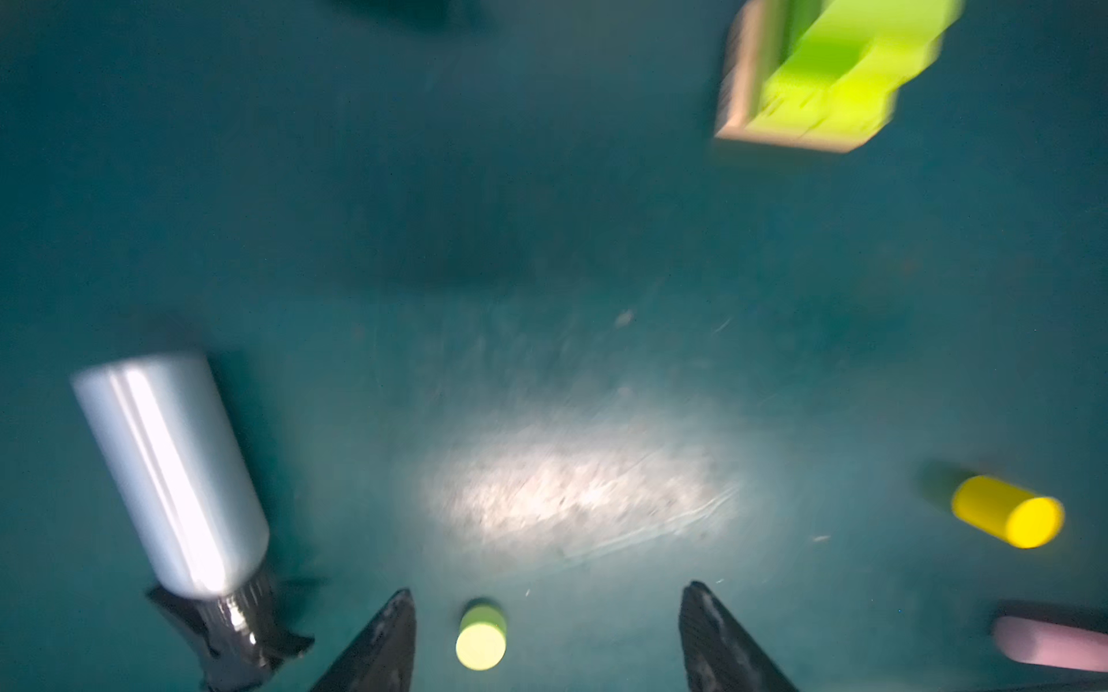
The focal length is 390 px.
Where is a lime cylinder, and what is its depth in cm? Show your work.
Pixel: (482, 638)
Opposite edges: (459, 636), (506, 637)
Size in pixels = √((506 - 459)² + (637 - 636)²) = 47 px
Actual size ≈ 2.8 cm
Distance from the camera = focal length × actual size / size in pixels = 390 × 2.8 / 47 = 23.2 cm
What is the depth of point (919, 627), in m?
0.267
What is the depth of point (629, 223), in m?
0.210
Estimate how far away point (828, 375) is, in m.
0.232
